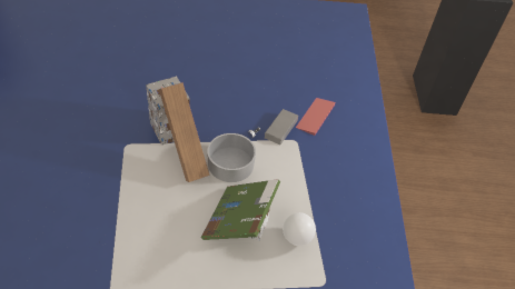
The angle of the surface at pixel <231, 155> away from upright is 90°.
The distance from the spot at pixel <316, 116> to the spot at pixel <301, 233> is 39.1 centimeters.
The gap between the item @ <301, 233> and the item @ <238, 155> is 15.0 centimeters.
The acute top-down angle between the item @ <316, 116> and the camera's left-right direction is 62°.
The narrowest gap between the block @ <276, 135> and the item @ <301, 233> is 22.3 centimeters.
